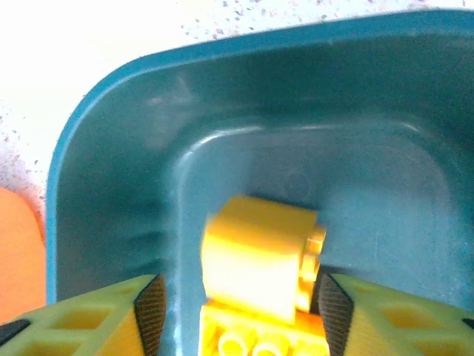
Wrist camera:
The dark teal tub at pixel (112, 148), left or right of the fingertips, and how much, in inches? For the dark teal tub at pixel (112, 148): 2.0 in left.
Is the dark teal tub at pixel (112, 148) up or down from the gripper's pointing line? For pointing at the dark teal tub at pixel (112, 148), the required vertical shift in the gripper's own frame is up.
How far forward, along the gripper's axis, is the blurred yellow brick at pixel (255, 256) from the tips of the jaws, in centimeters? 1.8 cm from the fingertips.
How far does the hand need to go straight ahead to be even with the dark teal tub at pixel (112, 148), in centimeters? Around 4.1 cm forward.
